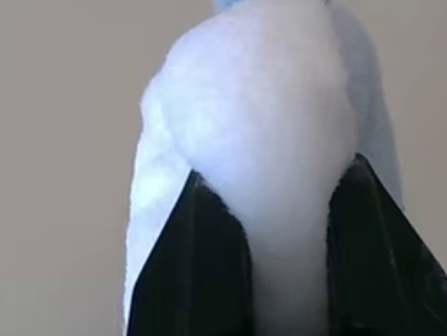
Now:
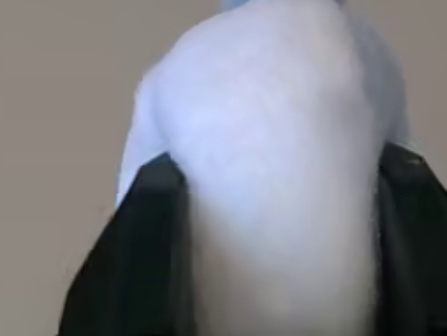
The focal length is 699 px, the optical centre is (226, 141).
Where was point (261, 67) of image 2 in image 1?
moved
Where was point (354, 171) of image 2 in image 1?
moved
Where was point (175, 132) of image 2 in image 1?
moved
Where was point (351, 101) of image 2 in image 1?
moved
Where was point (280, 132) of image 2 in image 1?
moved
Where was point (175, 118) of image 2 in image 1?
moved
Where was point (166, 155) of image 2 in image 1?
moved
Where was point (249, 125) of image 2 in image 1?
moved
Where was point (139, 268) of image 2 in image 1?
on the gripper
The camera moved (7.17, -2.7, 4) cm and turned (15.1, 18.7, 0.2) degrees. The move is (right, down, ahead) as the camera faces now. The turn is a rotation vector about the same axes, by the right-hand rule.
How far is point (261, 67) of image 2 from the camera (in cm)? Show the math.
In image 1: it moved, so can't triangulate
Depth ≈ 11.1 cm
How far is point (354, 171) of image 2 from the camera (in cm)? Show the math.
In image 1: it moved, so can't triangulate
Depth ≈ 10.9 cm
